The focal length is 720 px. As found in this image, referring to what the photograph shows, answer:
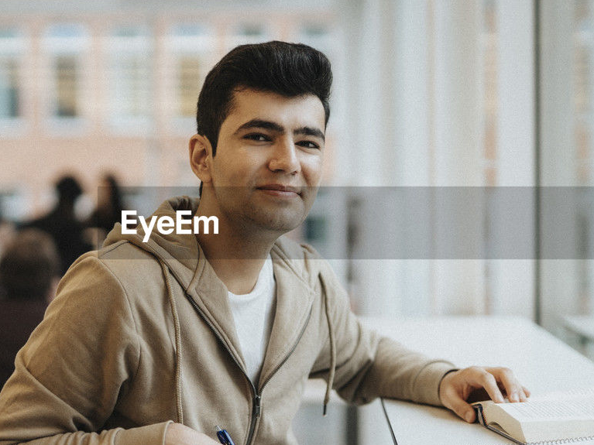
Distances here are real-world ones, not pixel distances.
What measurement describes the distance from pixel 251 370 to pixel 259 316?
0.10m

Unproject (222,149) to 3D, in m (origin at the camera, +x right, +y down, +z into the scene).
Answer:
(-0.12, -0.12, 1.16)

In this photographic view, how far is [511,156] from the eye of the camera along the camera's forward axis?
229cm

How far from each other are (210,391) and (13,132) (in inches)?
342

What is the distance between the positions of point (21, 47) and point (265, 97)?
8161 mm

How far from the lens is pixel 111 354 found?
1045 millimetres

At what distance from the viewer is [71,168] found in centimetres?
912

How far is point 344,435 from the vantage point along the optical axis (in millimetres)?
2984

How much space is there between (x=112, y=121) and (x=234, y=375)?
323 inches

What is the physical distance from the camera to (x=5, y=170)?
8919 mm

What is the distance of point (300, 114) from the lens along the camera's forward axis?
3.76ft

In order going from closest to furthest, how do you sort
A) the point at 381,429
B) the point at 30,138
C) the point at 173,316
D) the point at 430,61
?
the point at 173,316 < the point at 430,61 < the point at 381,429 < the point at 30,138

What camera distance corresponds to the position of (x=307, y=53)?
1.16 meters

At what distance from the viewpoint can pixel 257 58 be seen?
3.71ft

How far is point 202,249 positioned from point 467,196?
1.38m

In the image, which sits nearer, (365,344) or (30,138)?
(365,344)

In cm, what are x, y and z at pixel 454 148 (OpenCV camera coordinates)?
(52, -24, 242)

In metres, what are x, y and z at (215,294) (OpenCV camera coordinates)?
(-0.13, 0.12, 1.16)

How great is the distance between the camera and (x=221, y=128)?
3.79 feet

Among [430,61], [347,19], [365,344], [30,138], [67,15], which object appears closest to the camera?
[365,344]

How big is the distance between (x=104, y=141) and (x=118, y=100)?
1.78ft

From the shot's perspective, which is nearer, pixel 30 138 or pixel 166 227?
pixel 166 227

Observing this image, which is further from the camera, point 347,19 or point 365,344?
point 347,19
